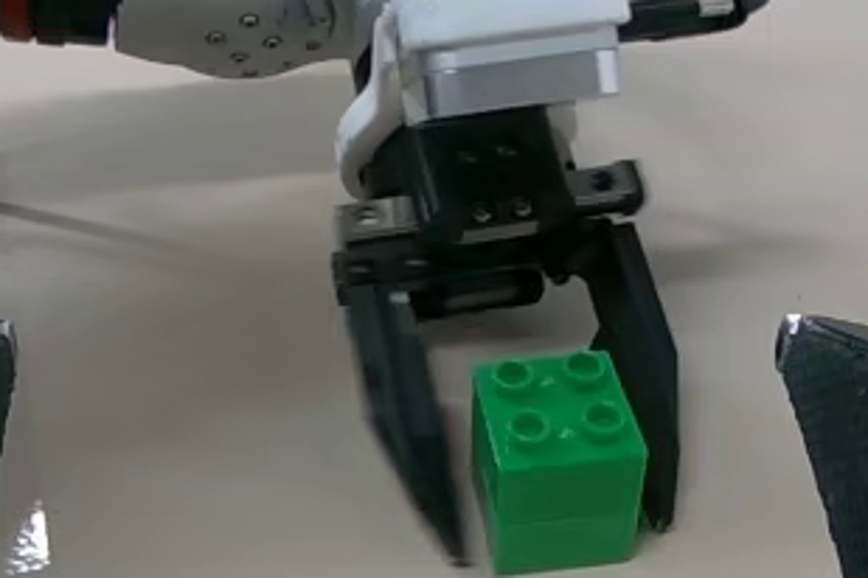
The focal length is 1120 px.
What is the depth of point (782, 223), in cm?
33.0
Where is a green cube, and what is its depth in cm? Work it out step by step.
Location: (560, 444)
Endpoints: (548, 361), (571, 565)
Span in the image = √((571 − 548)² + (565 − 361)²) = 205 px
Real span ≈ 4.4 cm
Distance = focal length × real span / span in the image = 1120 × 4.4 / 205 = 24.0 cm
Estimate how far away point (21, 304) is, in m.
0.334
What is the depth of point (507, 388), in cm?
23.5
